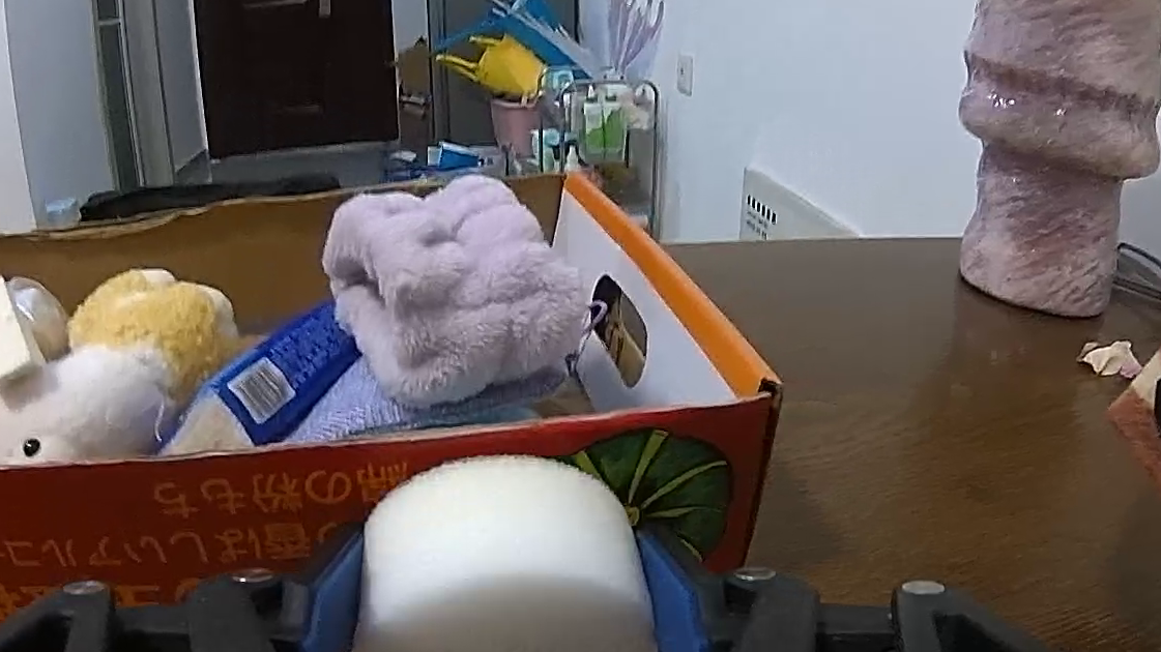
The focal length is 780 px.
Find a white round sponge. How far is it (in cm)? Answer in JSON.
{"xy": [508, 620], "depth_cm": 11.5}
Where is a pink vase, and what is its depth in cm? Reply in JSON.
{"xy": [1060, 101], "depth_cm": 32.8}
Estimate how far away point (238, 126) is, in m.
4.367
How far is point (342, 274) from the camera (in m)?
0.239
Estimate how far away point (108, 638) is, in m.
0.078
